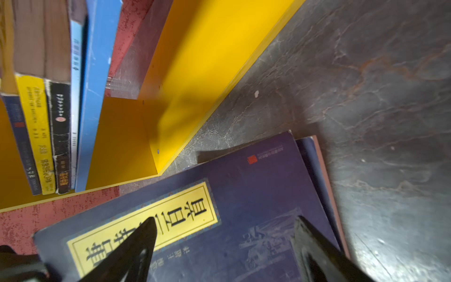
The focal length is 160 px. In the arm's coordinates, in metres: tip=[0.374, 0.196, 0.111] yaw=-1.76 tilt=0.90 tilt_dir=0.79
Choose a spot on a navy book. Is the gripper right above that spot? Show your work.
Navy book: at (226, 209)
Going straight down, the gripper lands at: (264, 202)
Error right in the picture ≈ -0.021 m
Error up in the picture ≈ -0.004 m
Picture right, in the arm's axes = (cos(yaw), sin(yaw)) = (cos(-1.76), sin(-1.76)) = (-0.188, -0.982)
Picture up, in the arm's axes = (-sin(yaw), cos(yaw)) = (0.982, -0.188)
Move = error right × picture right + error up × picture up = -0.021 × (-0.188, -0.982) + (-0.004) × (0.982, -0.188) = (0.000, 0.021) m
New position = tip + move = (0.374, 0.196) + (0.000, 0.021) = (0.374, 0.217) m
Distance to move = √(0.000² + 0.021²) = 0.021 m
Lined up (within 0.02 m)? 0.021 ≥ 0.02, so no
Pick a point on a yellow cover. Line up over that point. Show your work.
Yellow cover: at (44, 165)
Going straight down, the gripper lands at: (264, 202)
Error right in the picture ≈ -0.204 m
Error up in the picture ≈ 0.020 m
Picture right, in the arm's axes = (cos(yaw), sin(yaw)) = (cos(-1.76), sin(-1.76)) = (-0.188, -0.982)
Picture up, in the arm's axes = (-sin(yaw), cos(yaw)) = (0.982, -0.188)
Move = error right × picture right + error up × picture up = -0.204 × (-0.188, -0.982) + 0.020 × (0.982, -0.188) = (0.058, 0.197) m
New position = tip + move = (0.374, 0.196) + (0.058, 0.197) = (0.432, 0.393) m
Distance to move = √(0.058² + 0.197²) = 0.205 m
Already lined up (within 0.02 m)? 0.205 ≥ 0.02, so no
